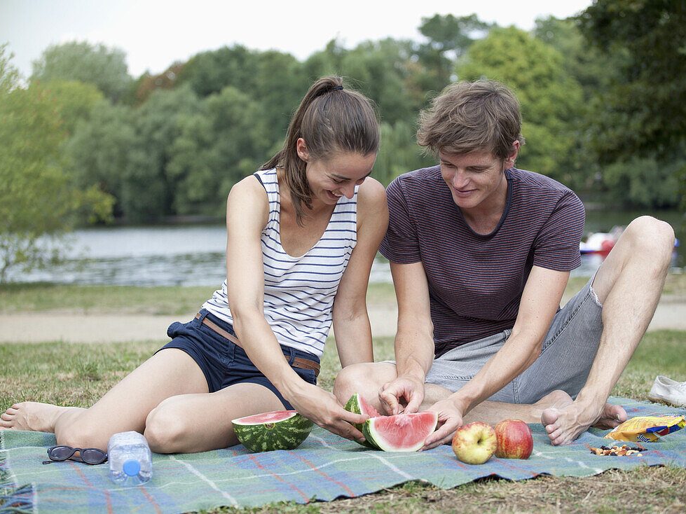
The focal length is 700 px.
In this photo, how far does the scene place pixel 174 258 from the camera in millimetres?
27774

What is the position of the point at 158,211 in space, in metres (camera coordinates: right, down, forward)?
(-15.64, -3.88, 59.73)

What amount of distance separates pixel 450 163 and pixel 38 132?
625 inches

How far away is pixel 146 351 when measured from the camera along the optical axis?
24.7 ft

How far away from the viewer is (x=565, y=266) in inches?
140

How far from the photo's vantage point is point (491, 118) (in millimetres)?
3355

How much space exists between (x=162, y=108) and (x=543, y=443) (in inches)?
2348

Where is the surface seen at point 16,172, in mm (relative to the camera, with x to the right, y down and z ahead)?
(-7584, -1962, 16480)

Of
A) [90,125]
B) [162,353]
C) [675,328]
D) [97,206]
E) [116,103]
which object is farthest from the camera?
[116,103]

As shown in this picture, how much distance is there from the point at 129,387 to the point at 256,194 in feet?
3.72

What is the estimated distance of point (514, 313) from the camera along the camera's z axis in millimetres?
3914

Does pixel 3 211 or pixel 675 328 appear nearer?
pixel 675 328

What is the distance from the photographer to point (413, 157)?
129 ft

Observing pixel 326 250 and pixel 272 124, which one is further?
pixel 272 124

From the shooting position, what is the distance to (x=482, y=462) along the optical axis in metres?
2.98

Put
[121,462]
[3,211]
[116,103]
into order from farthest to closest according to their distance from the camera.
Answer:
1. [116,103]
2. [3,211]
3. [121,462]

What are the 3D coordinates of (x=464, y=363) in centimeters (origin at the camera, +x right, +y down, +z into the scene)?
(67, 58, 385)

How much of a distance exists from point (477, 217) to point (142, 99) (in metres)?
72.1

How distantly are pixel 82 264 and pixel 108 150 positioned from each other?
109 feet

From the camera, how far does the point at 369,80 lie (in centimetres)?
5094

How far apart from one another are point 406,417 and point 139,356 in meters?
4.57

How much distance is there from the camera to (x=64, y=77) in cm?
4911
